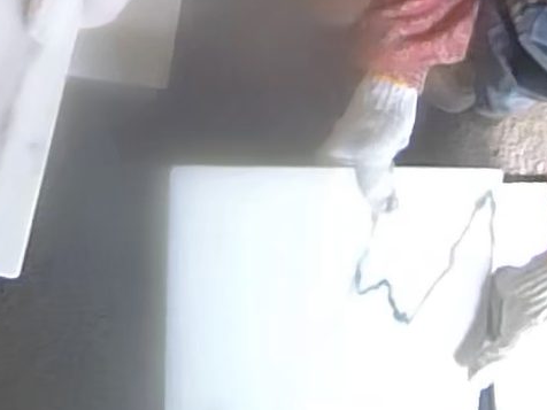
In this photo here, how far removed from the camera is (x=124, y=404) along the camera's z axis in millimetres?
728

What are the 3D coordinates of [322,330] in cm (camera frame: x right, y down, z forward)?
(4.3, 12.0, 70.6)

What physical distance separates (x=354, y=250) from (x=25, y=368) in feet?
1.151

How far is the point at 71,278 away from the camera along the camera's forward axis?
2.446 feet

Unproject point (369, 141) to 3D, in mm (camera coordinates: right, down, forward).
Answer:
(82, -56, 658)

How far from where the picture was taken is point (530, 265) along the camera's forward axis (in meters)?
0.686

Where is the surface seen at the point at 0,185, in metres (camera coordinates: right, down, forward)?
(-0.178, -0.013, 0.448)

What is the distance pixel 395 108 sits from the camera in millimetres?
669

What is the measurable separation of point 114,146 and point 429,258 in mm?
354

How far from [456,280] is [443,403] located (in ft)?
0.406

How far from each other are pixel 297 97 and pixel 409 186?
190 millimetres

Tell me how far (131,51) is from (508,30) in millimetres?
385

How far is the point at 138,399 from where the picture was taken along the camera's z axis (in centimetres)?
73.4

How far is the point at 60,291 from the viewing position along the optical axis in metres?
0.738

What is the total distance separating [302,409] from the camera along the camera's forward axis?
727 mm

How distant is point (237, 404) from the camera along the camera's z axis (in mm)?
709

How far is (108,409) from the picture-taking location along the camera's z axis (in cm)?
72.2

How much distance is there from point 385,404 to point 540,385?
0.172 meters
